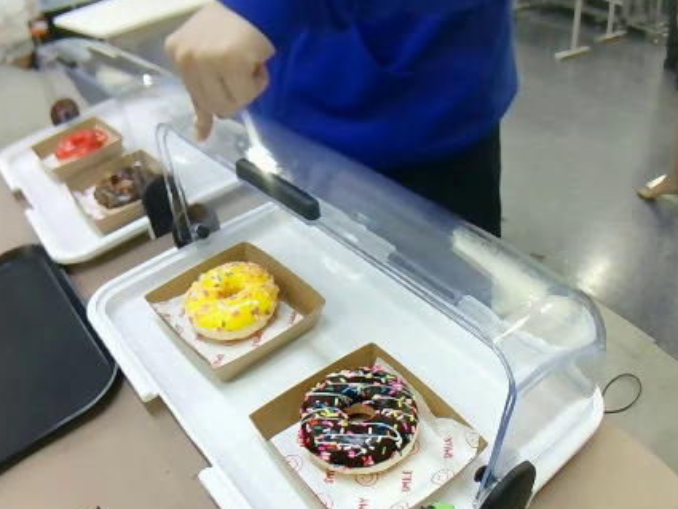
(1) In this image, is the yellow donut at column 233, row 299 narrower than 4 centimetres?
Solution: No
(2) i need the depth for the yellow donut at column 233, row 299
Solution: The camera is separated from the yellow donut at column 233, row 299 by 21.8 inches.
